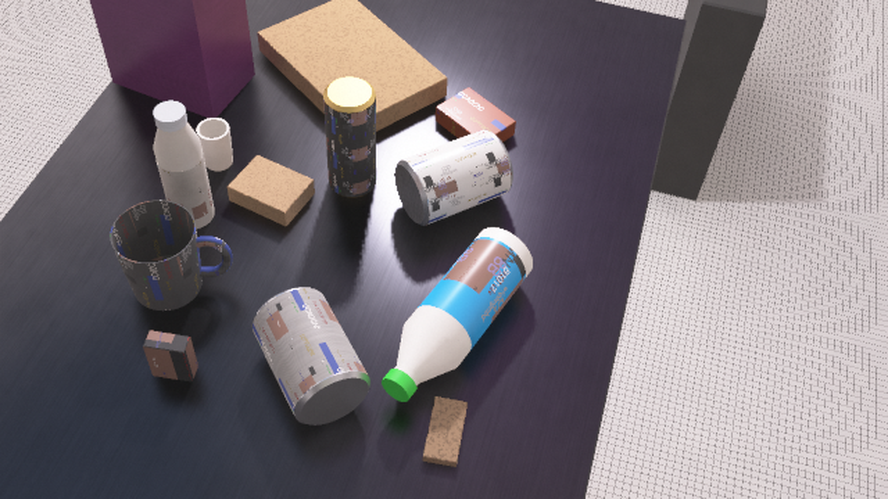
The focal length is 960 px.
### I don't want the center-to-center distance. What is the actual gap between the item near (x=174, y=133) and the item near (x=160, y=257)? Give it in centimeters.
~3.3cm.

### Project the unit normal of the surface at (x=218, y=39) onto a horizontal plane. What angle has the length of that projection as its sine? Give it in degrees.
~90 degrees.

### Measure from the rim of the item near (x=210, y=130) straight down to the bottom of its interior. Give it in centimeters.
~4.3cm.

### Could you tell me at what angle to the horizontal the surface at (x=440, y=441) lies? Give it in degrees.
~0 degrees.

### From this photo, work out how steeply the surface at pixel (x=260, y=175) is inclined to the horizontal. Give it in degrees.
~0 degrees.

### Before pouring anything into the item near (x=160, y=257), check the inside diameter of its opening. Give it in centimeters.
~7.6cm.

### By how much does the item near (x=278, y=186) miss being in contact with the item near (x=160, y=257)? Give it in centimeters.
~8.7cm.

